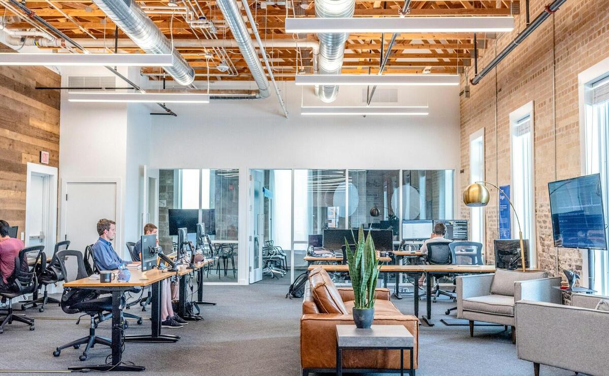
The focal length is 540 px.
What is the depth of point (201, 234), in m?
8.070
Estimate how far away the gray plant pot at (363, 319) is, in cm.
415.6
